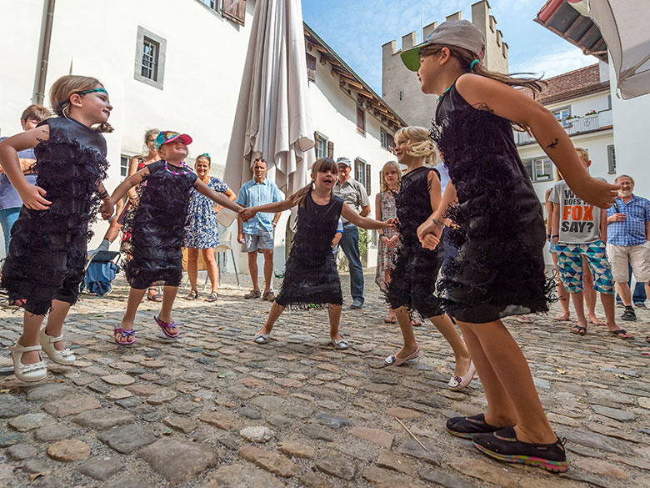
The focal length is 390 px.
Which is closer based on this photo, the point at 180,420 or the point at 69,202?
the point at 180,420

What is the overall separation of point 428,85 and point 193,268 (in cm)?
462

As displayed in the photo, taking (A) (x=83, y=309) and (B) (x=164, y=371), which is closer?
(B) (x=164, y=371)

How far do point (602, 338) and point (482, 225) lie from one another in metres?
3.35

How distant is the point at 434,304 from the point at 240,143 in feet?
13.5

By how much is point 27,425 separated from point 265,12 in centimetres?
609

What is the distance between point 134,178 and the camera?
9.65ft

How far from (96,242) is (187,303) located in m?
3.70

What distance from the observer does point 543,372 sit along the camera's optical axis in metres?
2.54

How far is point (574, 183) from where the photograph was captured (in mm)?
1371

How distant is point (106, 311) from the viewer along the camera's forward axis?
13.9 ft

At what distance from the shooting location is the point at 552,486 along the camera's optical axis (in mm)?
1242

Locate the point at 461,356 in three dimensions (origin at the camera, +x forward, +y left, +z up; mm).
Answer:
(2330, -815, -673)

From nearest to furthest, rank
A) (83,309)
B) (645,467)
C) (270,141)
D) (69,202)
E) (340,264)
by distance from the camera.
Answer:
(645,467), (69,202), (83,309), (270,141), (340,264)

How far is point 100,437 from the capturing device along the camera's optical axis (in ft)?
4.79

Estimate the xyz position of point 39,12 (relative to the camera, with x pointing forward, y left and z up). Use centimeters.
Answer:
(753, 552, 446)

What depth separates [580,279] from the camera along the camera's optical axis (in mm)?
4223

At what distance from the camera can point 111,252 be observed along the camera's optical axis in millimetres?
4883

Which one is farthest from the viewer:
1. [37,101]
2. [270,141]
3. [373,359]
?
[37,101]

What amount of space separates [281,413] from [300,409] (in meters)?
0.10

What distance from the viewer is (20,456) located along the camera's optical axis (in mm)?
1302

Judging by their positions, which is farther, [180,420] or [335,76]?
[335,76]

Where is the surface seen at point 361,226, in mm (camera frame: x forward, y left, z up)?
(3277, -305, 147)
